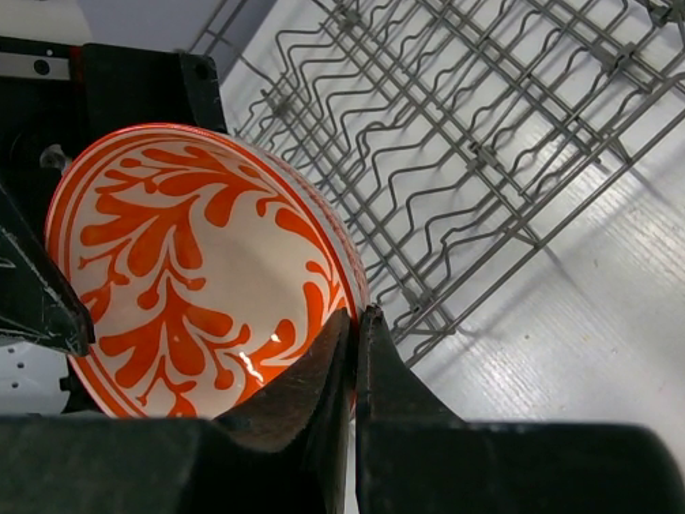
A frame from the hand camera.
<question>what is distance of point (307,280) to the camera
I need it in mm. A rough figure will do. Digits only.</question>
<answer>189</answer>
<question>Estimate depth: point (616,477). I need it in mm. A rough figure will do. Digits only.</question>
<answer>30</answer>
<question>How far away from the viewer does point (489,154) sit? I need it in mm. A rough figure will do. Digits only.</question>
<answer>439</answer>
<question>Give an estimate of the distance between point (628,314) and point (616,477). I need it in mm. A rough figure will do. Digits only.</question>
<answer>379</answer>
